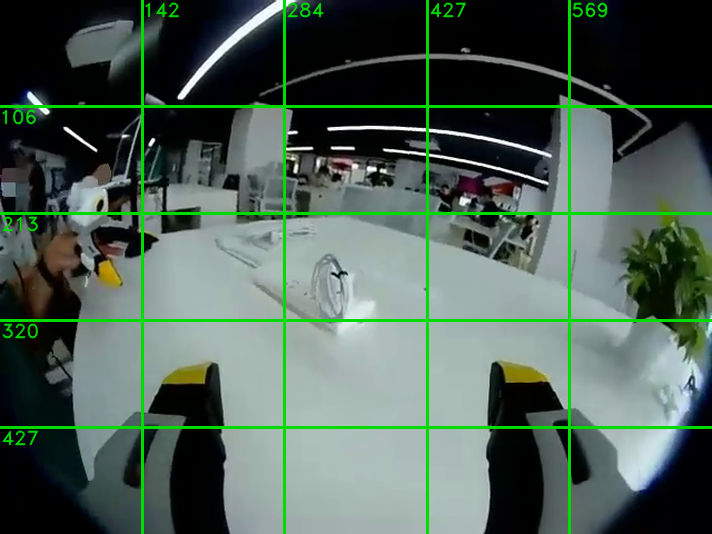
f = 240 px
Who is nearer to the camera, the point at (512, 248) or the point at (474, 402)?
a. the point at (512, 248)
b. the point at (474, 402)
b
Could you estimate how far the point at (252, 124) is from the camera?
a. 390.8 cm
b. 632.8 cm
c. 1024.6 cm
a
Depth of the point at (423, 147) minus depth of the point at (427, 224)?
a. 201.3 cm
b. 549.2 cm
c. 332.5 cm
c
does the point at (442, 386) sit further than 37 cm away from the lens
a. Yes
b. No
b
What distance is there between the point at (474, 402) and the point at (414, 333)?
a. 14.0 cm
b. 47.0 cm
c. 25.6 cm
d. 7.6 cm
a
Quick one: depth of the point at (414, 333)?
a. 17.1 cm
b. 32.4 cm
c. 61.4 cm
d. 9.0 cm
b
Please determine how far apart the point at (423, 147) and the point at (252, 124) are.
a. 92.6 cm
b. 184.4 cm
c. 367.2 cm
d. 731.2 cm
c
